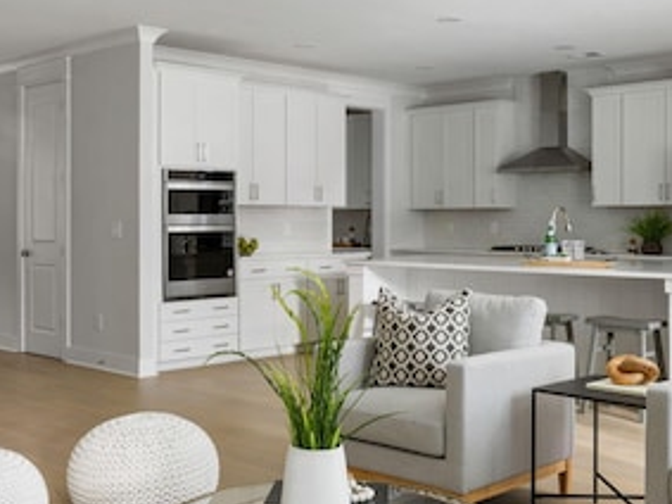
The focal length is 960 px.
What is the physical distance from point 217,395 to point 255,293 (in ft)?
6.29

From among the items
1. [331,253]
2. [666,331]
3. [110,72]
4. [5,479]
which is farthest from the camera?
[331,253]

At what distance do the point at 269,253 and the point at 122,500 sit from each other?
504cm

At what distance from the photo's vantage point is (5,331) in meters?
8.54

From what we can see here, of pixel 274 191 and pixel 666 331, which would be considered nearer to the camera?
pixel 666 331

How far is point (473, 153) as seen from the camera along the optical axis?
9.26 meters

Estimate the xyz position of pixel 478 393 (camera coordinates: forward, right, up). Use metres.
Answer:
(3.49, 0.51, -0.51)

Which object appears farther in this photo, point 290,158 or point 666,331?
point 290,158

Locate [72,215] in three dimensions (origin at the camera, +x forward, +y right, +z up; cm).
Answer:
(768, -213, 30)

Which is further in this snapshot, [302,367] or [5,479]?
[5,479]

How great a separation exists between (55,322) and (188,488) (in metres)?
4.66

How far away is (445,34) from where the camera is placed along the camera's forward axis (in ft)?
23.3

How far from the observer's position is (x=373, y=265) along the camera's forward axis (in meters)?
6.82

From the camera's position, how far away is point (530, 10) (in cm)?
635

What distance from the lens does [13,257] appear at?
8.53 meters

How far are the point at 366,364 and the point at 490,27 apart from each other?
11.7ft

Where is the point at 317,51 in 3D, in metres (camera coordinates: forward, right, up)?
(7.75, -0.16, 1.62)

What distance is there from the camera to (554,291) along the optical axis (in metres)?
6.38

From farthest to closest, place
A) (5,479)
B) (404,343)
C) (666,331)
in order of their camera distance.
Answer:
(666,331), (404,343), (5,479)

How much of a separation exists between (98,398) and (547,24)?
4001 mm

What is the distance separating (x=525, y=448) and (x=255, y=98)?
4.95 meters

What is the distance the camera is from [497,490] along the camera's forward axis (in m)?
3.65

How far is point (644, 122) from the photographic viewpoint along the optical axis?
8113 mm
